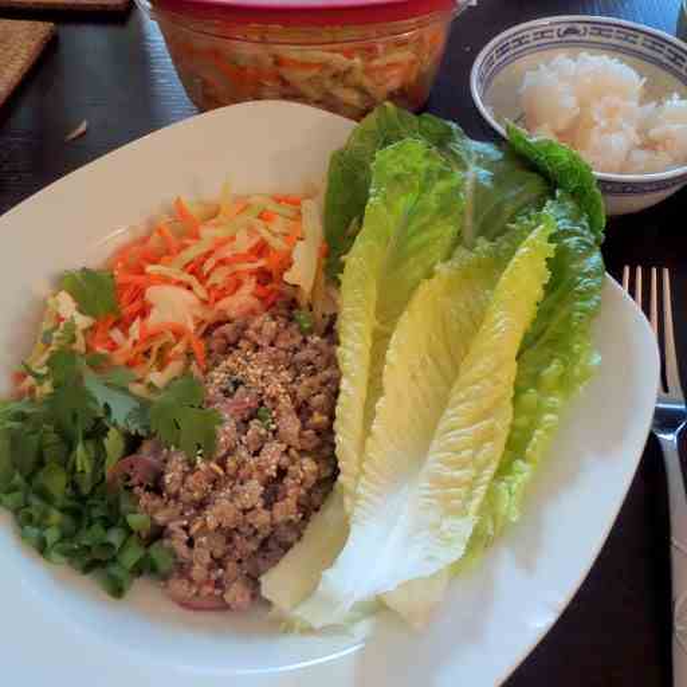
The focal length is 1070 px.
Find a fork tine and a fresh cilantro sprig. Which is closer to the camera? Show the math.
Fork tine: at (670, 340), depth ≈ 39.8 cm
Fresh cilantro sprig: at (185, 417), depth ≈ 34.7 cm
Depths: 34.7 < 39.8
Answer: fresh cilantro sprig
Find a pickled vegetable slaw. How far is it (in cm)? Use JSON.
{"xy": [185, 285], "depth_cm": 39.4}
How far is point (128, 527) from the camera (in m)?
0.344
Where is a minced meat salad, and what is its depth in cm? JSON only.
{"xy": [250, 459], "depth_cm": 34.8}
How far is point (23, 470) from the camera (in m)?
0.347
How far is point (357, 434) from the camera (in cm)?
34.7
